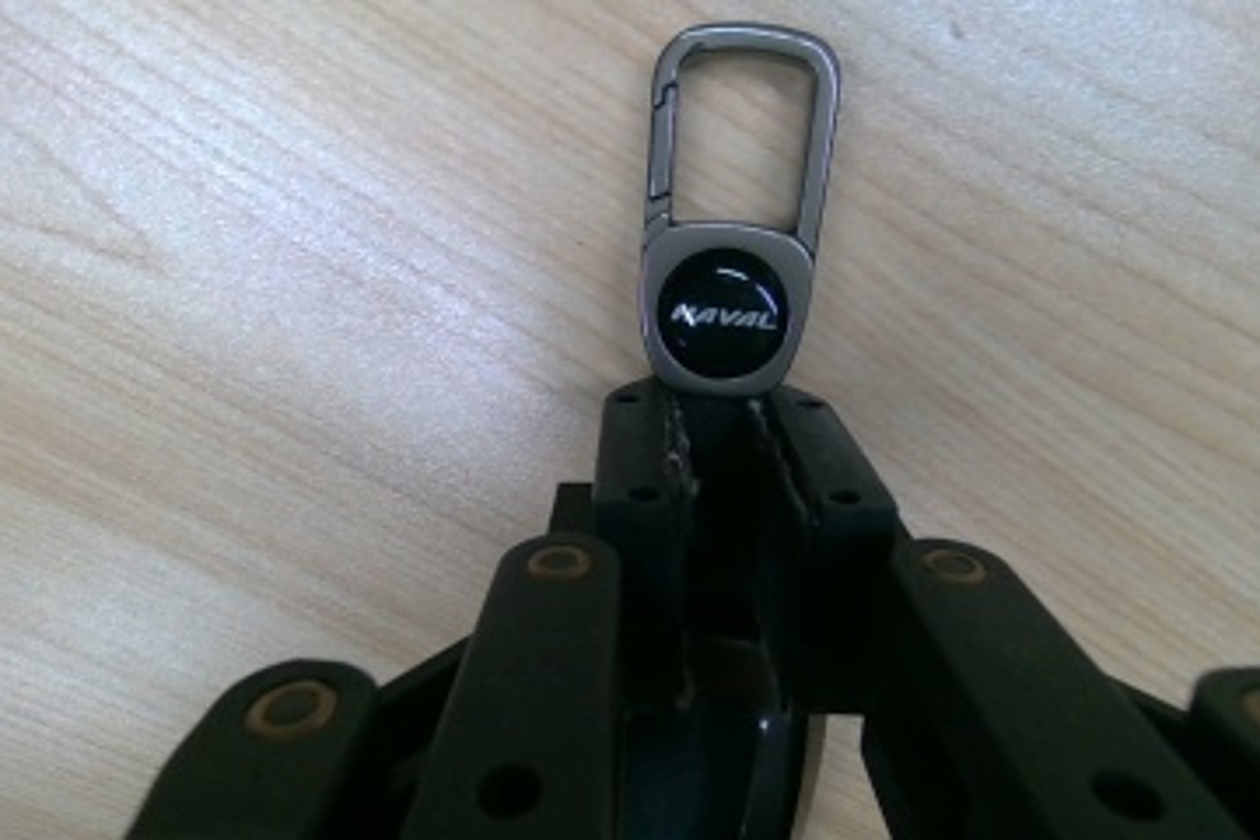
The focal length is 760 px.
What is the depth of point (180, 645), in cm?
11.9
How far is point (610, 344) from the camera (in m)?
0.102
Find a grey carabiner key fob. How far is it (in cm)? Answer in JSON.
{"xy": [726, 271], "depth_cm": 7.9}
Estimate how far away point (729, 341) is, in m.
0.082
